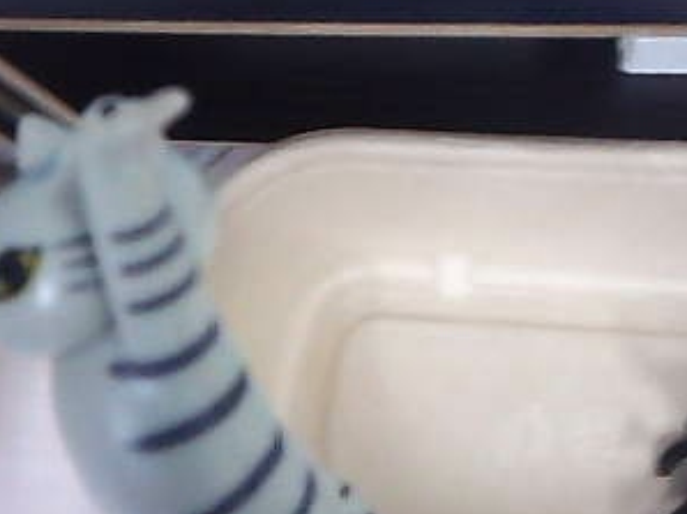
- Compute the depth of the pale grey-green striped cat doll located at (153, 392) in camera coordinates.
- Close to 0.093 metres.
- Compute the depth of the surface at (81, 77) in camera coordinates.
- Close to 0.203 metres.
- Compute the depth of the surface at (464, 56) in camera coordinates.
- Close to 0.211 metres.
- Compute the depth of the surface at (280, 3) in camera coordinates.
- Close to 0.157 metres.
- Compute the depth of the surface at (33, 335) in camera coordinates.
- Close to 0.092 metres.
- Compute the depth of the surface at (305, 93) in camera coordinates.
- Close to 0.225 metres.
